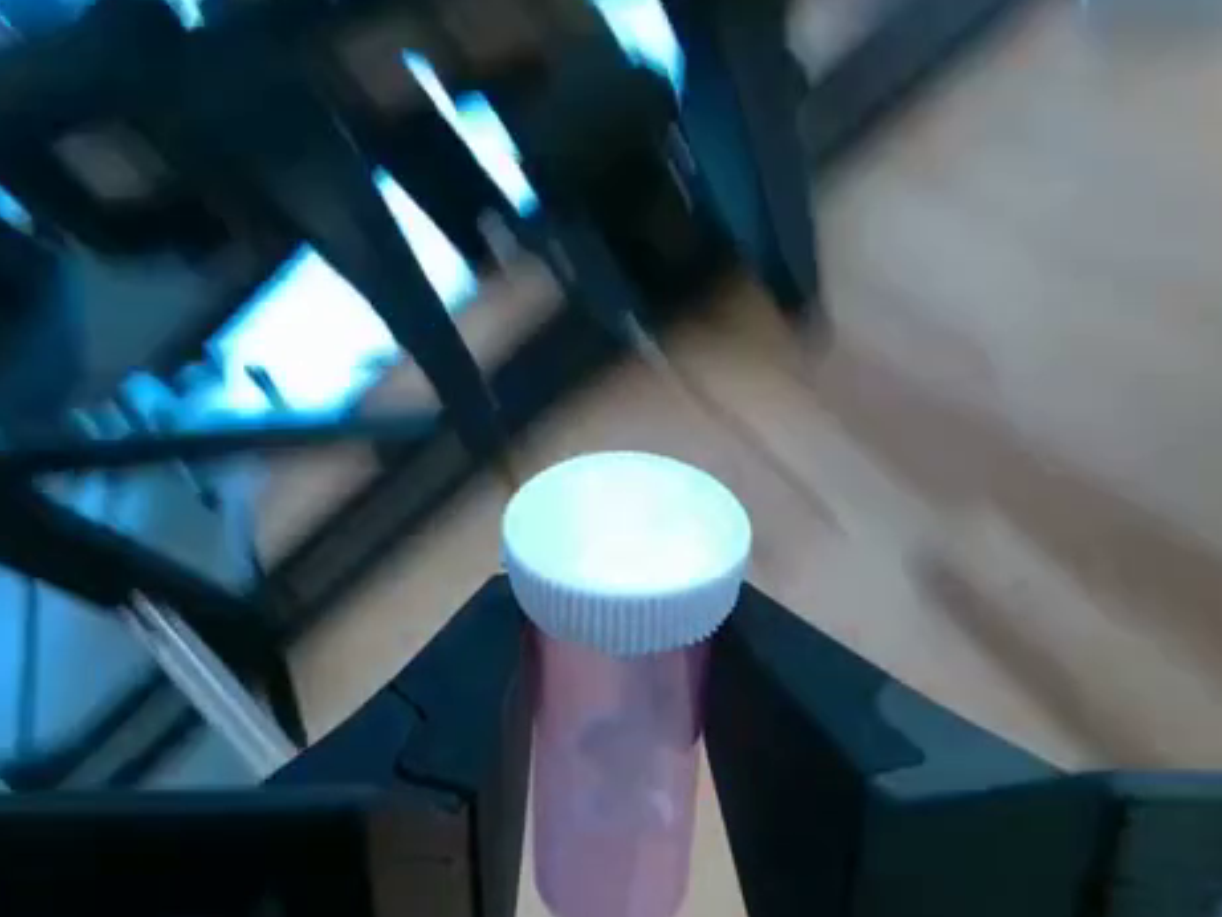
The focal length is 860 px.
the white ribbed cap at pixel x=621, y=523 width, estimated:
25 mm
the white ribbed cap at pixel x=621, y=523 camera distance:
93 mm
